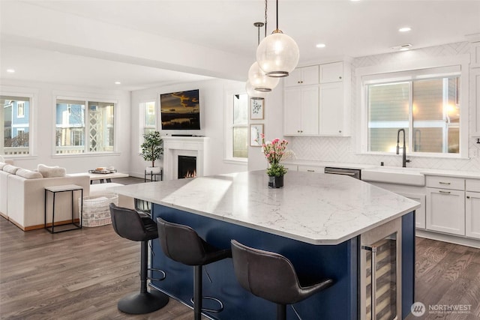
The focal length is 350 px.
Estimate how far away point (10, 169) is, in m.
5.527
